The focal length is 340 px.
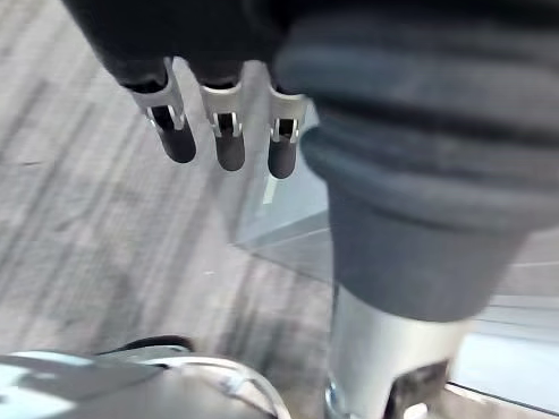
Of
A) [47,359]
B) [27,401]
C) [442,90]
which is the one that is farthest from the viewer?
[47,359]

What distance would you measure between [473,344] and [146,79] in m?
0.78

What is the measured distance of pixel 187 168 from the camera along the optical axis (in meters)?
0.64

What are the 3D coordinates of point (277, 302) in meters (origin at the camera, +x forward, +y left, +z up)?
(0.661, 0.005, -0.184)

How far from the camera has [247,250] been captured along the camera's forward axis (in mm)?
654

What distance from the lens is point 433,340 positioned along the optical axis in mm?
66

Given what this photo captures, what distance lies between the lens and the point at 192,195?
0.63m

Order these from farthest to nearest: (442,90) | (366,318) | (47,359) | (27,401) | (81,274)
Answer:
(81,274) → (47,359) → (27,401) → (366,318) → (442,90)

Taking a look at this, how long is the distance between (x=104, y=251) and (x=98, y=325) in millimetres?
117

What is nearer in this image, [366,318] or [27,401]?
[366,318]

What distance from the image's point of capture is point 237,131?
18.9cm

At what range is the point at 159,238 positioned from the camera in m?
0.59

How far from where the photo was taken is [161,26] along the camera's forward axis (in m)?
0.06

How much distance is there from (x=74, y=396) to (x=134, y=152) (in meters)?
0.47

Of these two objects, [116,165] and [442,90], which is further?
[116,165]

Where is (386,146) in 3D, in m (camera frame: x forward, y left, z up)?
(0.051, -0.016, 0.009)

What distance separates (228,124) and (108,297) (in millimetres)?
484

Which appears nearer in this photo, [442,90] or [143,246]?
[442,90]

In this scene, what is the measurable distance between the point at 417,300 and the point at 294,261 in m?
0.56

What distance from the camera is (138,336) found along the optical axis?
551 mm

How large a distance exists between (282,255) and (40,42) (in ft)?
1.75

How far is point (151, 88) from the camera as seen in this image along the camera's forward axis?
116 mm

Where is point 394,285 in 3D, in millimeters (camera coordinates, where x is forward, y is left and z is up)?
(61, -21, -14)
